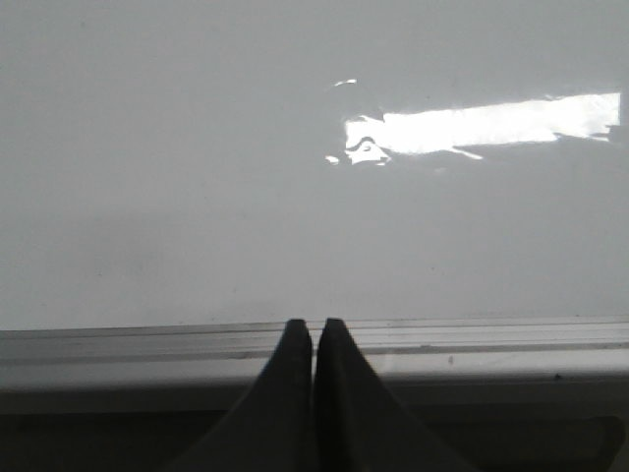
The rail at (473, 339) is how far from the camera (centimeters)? 15.9
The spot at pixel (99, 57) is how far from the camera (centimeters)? 20.1
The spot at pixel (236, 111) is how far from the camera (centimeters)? 19.3
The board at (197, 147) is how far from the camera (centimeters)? 18.9
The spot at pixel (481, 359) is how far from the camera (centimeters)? 15.5
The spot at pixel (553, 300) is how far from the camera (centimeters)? 17.2
